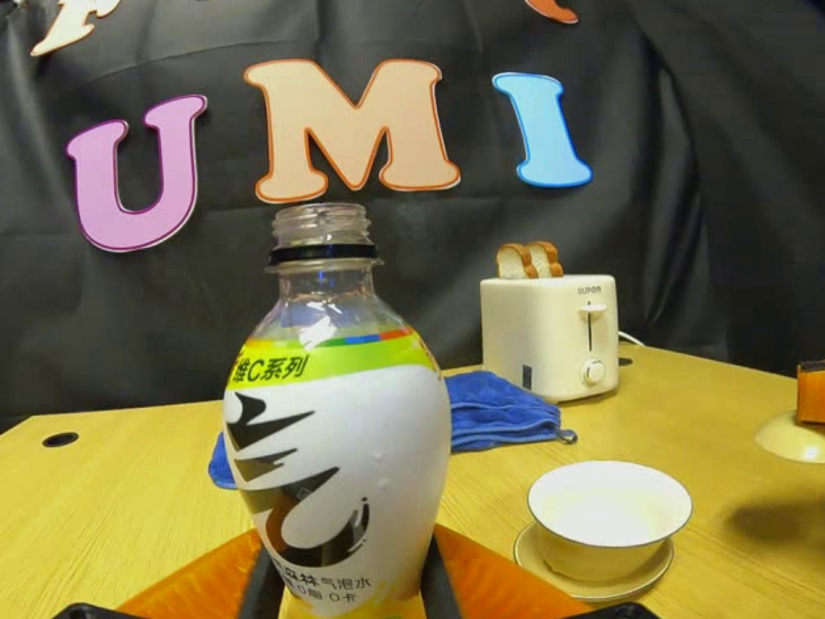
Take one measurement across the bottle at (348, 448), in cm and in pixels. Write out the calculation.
Physical span ≈ 5.3 cm
Edges: (226, 448), (449, 448)
Span in the image = 449 - 226 = 223 px
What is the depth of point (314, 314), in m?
0.094
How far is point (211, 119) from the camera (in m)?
0.580
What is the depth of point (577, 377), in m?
0.425
